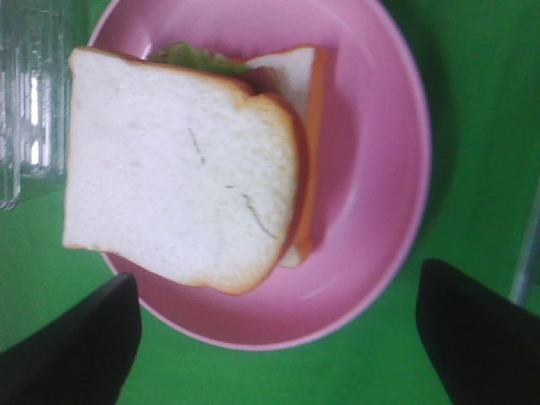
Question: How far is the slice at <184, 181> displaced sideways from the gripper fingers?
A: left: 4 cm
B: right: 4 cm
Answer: A

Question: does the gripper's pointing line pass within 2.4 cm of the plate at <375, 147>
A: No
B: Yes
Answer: A

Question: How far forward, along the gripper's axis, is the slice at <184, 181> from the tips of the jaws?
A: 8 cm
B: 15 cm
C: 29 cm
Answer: A

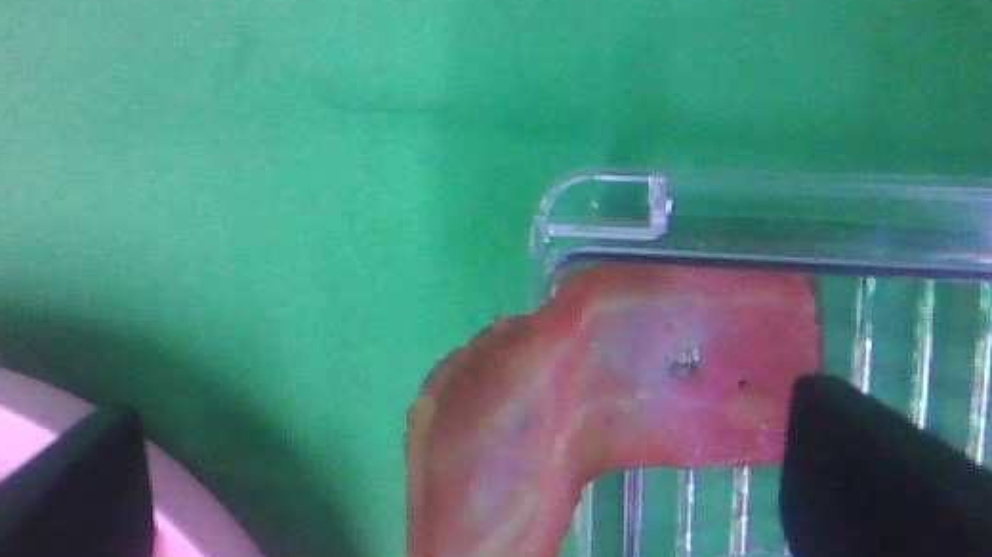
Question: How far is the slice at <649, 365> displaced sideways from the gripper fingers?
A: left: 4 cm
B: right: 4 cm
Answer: B

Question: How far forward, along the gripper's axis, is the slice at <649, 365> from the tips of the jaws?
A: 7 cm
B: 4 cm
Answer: A

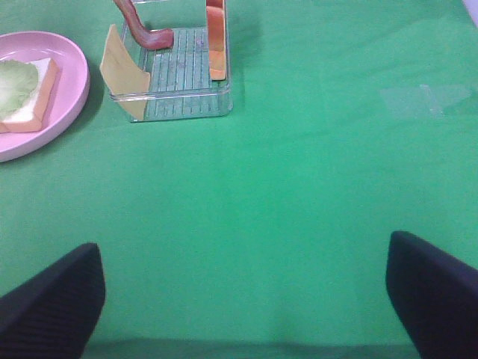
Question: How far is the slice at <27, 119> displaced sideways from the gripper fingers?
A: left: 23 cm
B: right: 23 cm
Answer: A

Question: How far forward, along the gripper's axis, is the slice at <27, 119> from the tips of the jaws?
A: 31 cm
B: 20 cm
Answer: A

